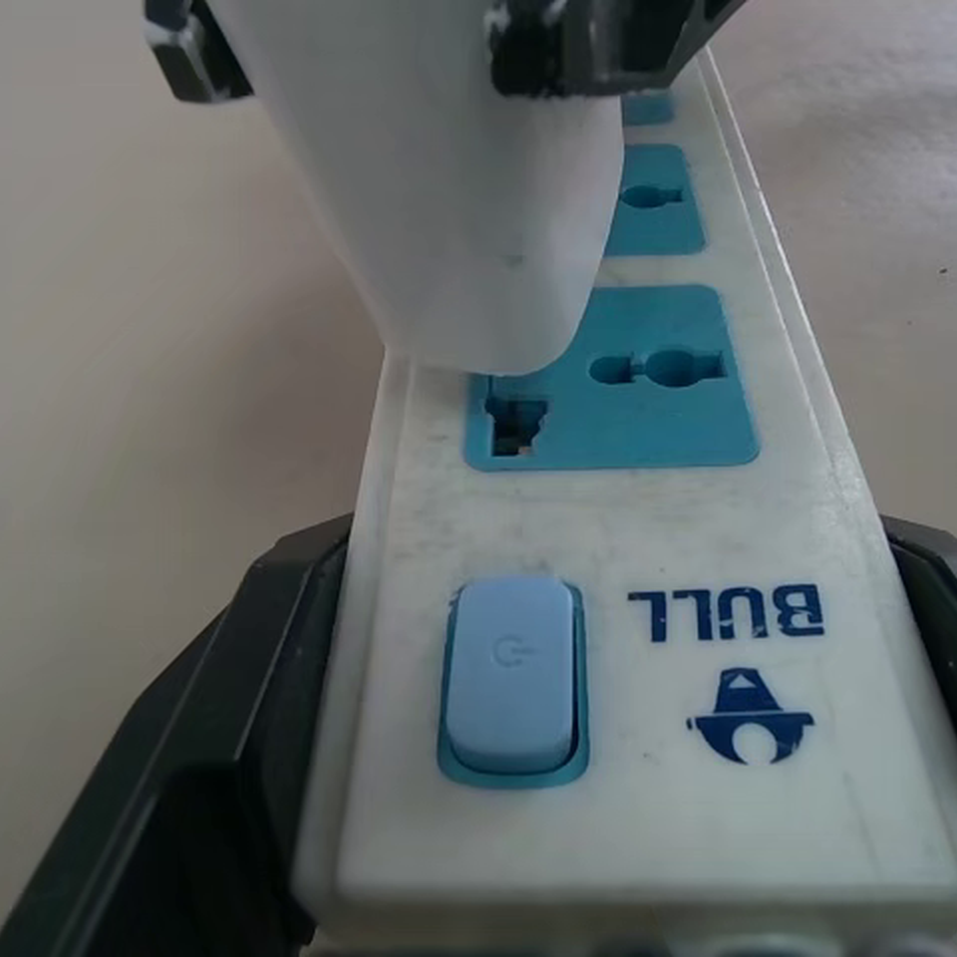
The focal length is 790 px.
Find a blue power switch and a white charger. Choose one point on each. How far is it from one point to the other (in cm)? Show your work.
Blue power switch: pixel (513, 676), depth ~ 6.8 cm
White charger: pixel (453, 190), depth ~ 6.6 cm
Difference in the image plane ~ 4.2 cm
Depth difference = 6.8 - 6.6 = 0.2 cm
Distance = sqrt(difference in the image plane**2 + depth difference**2) = sqrt(4.2**2 + 0.2**2) = 4.2 cm
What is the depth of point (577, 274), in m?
0.08
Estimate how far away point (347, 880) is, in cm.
6.3
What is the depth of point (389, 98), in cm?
6.1
